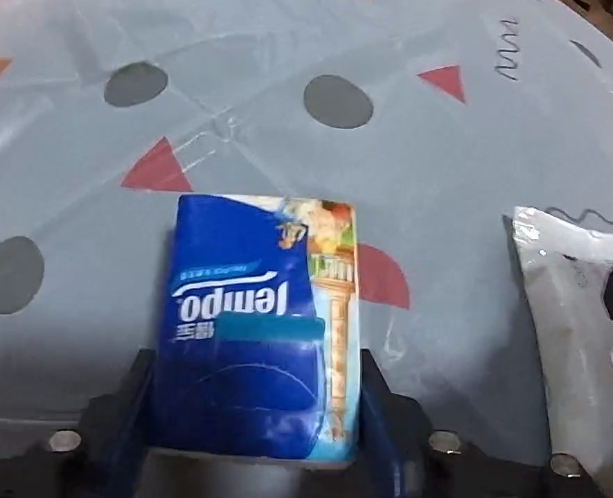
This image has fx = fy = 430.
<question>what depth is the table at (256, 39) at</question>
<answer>Roughly 0.199 metres from the viewpoint.</answer>
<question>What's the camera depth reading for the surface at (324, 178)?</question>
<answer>Maybe 0.163 metres.</answer>
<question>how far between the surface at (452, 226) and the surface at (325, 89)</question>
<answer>approx 0.084 metres</answer>
